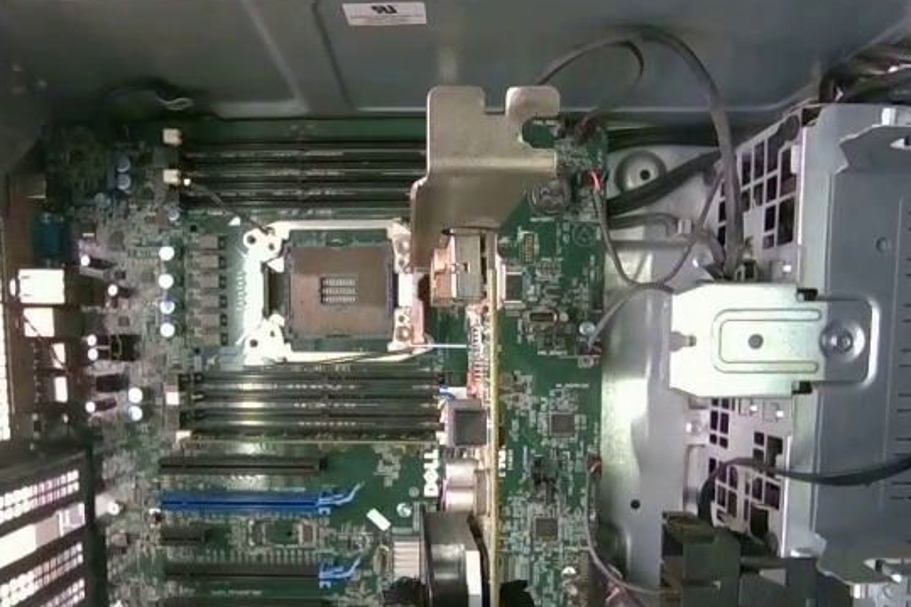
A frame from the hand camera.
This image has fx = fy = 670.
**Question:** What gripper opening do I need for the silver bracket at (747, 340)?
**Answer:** About 1.9 inches.

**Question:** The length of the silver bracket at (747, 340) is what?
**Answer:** About 3.4 inches.

